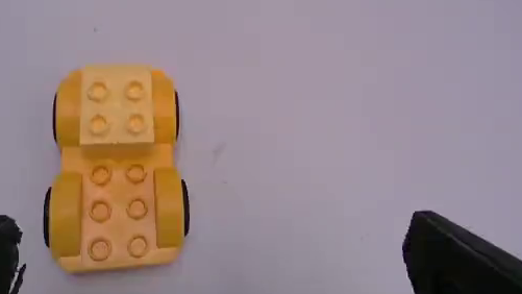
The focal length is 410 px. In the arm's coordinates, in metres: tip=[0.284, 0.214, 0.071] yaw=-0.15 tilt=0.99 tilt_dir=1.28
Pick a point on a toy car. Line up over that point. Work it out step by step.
Toy car: at (128, 156)
Where the gripper would land: (169, 279)
Offset right in the picture ~ -0.023 m
Offset up in the picture ~ 0.050 m
Picture right, in the arm's axes = (cos(yaw), sin(yaw)) = (cos(-0.15), sin(-0.15)) = (0.989, -0.149)
Picture up, in the arm's axes = (-sin(yaw), cos(yaw)) = (0.149, 0.989)
Move = offset right * picture right + offset up * picture up = -0.023 * (0.989, -0.149) + 0.050 * (0.149, 0.989) = (-0.015, 0.053) m
Target = tip + move = (0.284, 0.214) + (-0.015, 0.053) = (0.269, 0.267) m
Length of the move = sqrt((-0.015)**2 + 0.053**2) = 0.055 m
Lined up to begin with (within 0.02 m)? 0.055 >= 0.02, so no
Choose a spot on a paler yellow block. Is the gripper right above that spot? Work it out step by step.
Paler yellow block: at (117, 105)
Where the gripper would land: (169, 279)
Offset right in the picture ~ -0.029 m
Offset up in the picture ~ 0.067 m
Picture right, in the arm's axes = (cos(yaw), sin(yaw)) = (cos(-0.15), sin(-0.15)) = (0.989, -0.149)
Picture up, in the arm's axes = (-sin(yaw), cos(yaw)) = (0.149, 0.989)
Move = offset right * picture right + offset up * picture up = -0.029 * (0.989, -0.149) + 0.067 * (0.149, 0.989) = (-0.019, 0.071) m
Target = tip + move = (0.284, 0.214) + (-0.019, 0.071) = (0.265, 0.285) m
Length of the move = sqrt((-0.019)**2 + 0.071**2) = 0.073 m
Lined up (within 0.02 m)? 0.073 >= 0.02, so no
